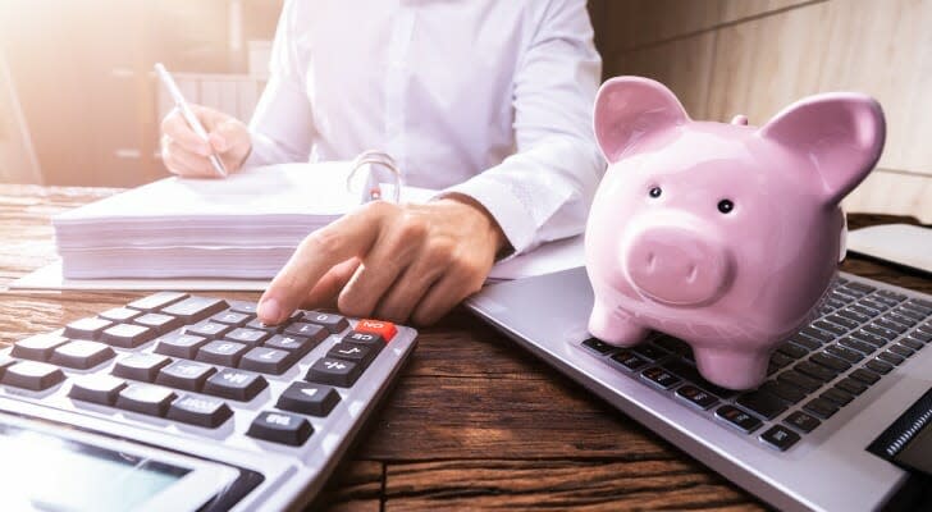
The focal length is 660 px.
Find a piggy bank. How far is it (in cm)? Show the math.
Pixel: (721, 220)
Edge pixels: (595, 336), (859, 95)
Size in the image = sqrt((859 - 595)^2 + (336 - 95)^2) = 357 px
True size ≈ 15.5 cm
Depth = focal length * true size / size in the image = 660 * 15.5 / 357 = 28.7 cm
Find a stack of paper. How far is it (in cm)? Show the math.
Pixel: (206, 224)
Edge pixels: (58, 250), (432, 191)
Size in the image = sqrt((432 - 58)^2 + (250 - 191)^2) = 379 px
True size ≈ 28.0 cm
Depth = focal length * true size / size in the image = 660 * 28.0 / 379 = 48.8 cm
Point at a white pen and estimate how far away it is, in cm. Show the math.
Pixel: (188, 114)
Edge pixels: (156, 63), (225, 176)
Size in the image = sqrt((225 - 156)^2 + (176 - 63)^2) = 132 px
True size ≈ 13.4 cm
Depth = focal length * true size / size in the image = 660 * 13.4 / 132 = 67.0 cm
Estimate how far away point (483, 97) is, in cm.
90.1
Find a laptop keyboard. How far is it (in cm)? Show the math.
Pixel: (794, 368)
Edge pixels: (586, 350), (930, 334)
Size in the image = sqrt((930 - 586)^2 + (350 - 334)^2) = 344 px
True size ≈ 17.3 cm
Depth = focal length * true size / size in the image = 660 * 17.3 / 344 = 33.2 cm
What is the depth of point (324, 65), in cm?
93.8
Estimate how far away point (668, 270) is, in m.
0.283
